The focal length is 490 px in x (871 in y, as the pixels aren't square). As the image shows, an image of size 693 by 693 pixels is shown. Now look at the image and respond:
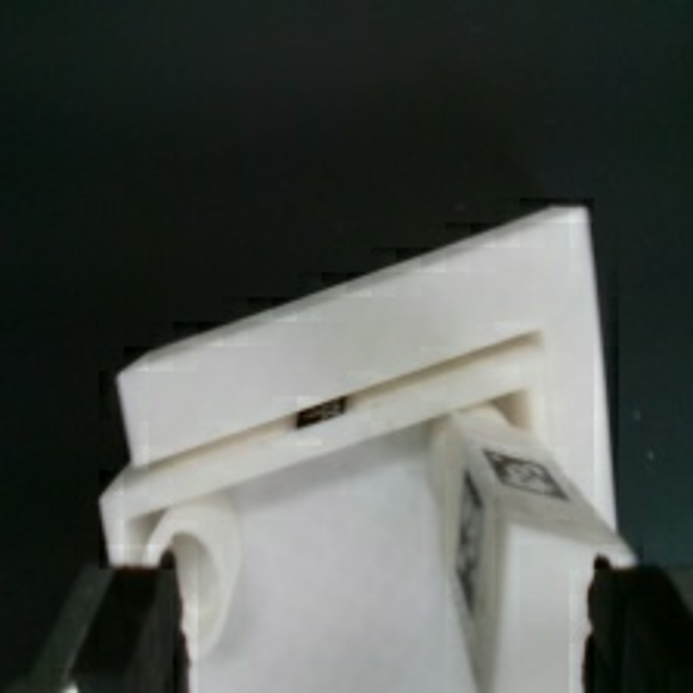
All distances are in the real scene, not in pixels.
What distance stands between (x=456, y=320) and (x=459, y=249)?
17 millimetres

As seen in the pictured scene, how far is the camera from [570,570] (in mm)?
117

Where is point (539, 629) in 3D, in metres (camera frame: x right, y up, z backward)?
(0.045, -0.039, -0.117)

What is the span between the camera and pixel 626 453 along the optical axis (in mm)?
211

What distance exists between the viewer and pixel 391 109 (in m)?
0.198

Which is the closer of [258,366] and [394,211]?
[258,366]

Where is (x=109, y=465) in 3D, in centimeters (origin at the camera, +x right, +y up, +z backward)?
(-10.2, -3.0, -20.8)

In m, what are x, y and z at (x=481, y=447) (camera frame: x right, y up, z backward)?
(0.042, -0.019, -0.159)

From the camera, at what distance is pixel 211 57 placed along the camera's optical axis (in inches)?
7.71

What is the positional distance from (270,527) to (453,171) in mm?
113

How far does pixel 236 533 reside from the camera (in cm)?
20.6

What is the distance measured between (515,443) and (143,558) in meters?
0.138

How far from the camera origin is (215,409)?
0.587ft

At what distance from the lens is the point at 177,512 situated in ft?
0.606

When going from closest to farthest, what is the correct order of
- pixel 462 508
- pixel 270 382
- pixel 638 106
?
1. pixel 462 508
2. pixel 270 382
3. pixel 638 106

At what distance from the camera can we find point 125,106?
0.646 ft

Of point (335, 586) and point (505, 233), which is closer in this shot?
point (505, 233)

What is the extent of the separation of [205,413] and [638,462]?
7.11 inches

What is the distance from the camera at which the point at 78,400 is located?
0.674 feet

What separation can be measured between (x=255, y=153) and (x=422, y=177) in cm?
6.8

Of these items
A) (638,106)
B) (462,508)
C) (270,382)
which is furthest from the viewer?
(638,106)

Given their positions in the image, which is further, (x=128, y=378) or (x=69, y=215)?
(x=69, y=215)

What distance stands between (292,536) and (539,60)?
15.0cm
